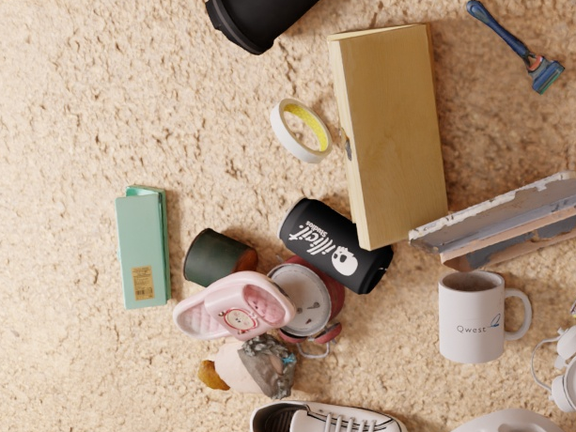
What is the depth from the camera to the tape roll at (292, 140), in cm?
112.8
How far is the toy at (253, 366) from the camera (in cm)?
130.5
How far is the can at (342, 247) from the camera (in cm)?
116.8
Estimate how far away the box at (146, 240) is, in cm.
132.1
